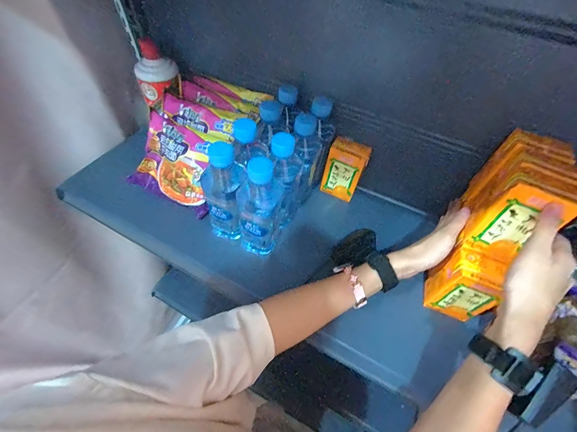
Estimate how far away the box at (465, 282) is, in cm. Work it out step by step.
Endpoints: (428, 271), (500, 299)
True size ≈ 10.9 cm
Size in pixels = √((500 − 428)² + (299 − 271)²) = 77 px
Focal length ≈ 270 px
Depth = focal length × true size / size in pixels = 270 × 10.9 / 77 = 38.2 cm
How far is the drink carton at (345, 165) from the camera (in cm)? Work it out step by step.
Endpoints: (354, 141), (332, 196)
True size ≈ 11.0 cm
Size in pixels = √((354 − 332)² + (196 − 141)²) = 59 px
Depth = focal length × true size / size in pixels = 270 × 11.0 / 59 = 50.3 cm
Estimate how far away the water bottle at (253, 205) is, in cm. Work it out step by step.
Endpoints: (254, 156), (258, 254)
True size ≈ 14.5 cm
Size in pixels = √((258 − 254)² + (254 − 156)²) = 98 px
Depth = focal length × true size / size in pixels = 270 × 14.5 / 98 = 39.9 cm
